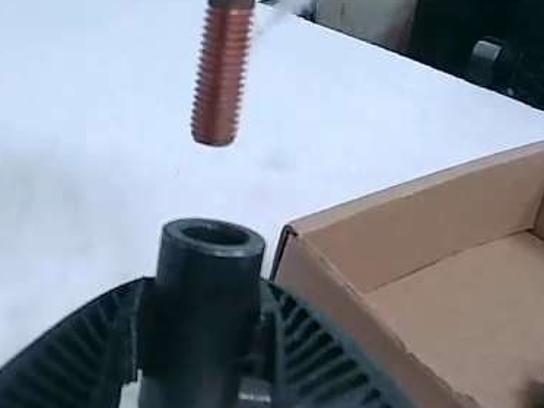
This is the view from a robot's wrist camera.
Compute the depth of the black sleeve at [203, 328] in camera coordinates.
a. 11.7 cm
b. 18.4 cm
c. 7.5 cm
a.
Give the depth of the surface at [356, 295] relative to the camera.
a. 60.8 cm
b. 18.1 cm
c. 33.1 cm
b.
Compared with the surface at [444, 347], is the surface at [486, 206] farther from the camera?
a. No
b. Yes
b.
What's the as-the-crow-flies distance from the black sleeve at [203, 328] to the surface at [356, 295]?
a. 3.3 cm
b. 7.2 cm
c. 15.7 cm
b.
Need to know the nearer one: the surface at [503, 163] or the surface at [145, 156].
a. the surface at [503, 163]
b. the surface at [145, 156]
a.
